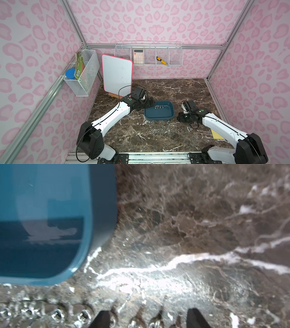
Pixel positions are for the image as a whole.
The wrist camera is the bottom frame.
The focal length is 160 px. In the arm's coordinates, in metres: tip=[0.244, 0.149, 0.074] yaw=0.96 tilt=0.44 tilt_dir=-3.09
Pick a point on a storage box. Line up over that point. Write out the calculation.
Storage box: at (96, 183)
Going straight down, the gripper lands at: (164, 274)
Gap right in the picture: about -0.038 m
Gap up in the picture: about 0.077 m
Picture right, in the arm's axes = (cos(yaw), sin(yaw)) = (cos(0.96), sin(0.96)) = (0.574, 0.819)
Picture up, in the arm's axes = (-sin(yaw), cos(yaw)) = (-0.819, 0.574)
Move = gap right * picture right + gap up * picture up = -0.038 * (0.574, 0.819) + 0.077 * (-0.819, 0.574) = (-0.085, 0.013) m
Target = tip + move = (0.244, 0.149) + (-0.085, 0.013) = (0.159, 0.162) m
Distance to move = sqrt((-0.085)^2 + 0.013^2) = 0.086 m
Lined up to begin with (within 0.02 m)? 0.086 >= 0.02, so no
